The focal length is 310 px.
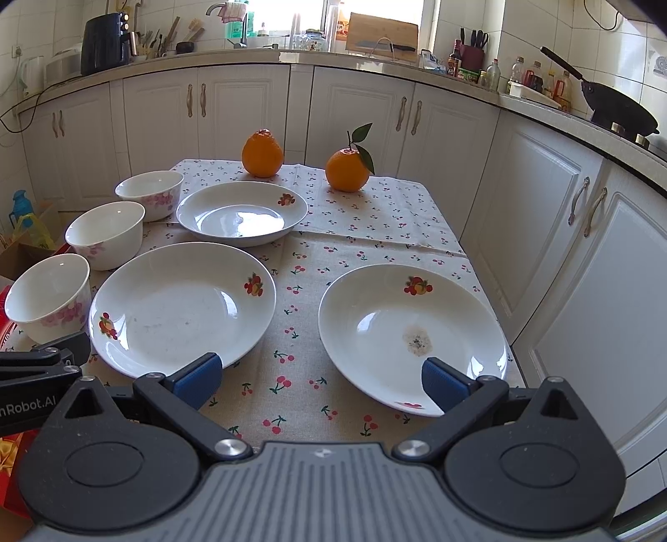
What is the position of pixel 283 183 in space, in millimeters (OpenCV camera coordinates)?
(-75, -193, 562)

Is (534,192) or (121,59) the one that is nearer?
(534,192)

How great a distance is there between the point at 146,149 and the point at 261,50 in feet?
2.20

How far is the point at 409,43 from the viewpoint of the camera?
3.764 ft

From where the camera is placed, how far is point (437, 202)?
1.27 metres

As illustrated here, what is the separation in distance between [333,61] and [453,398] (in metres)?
1.15

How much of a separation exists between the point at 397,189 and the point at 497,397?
59.0cm

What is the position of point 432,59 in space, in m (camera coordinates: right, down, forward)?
(0.549, -1.136, 1.183)

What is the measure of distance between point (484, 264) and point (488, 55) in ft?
3.45

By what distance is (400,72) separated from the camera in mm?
894

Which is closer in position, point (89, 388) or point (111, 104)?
point (89, 388)

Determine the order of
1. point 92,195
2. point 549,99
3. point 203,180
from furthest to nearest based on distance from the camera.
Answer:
point 92,195 > point 549,99 > point 203,180

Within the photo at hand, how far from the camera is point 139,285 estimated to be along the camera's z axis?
28.7cm

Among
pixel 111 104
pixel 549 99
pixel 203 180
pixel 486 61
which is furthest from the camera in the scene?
pixel 486 61

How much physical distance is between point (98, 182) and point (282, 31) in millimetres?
1220

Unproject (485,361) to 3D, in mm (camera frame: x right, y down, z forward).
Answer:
(152, 70, 256)

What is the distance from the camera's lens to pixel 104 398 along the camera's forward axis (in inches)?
2.58

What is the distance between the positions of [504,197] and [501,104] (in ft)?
1.22

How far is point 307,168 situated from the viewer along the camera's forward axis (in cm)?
64.1

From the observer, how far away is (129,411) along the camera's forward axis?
75 millimetres

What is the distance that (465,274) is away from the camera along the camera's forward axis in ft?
1.30

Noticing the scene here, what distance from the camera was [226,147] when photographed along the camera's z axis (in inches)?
45.13

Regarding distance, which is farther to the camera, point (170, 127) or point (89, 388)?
point (170, 127)
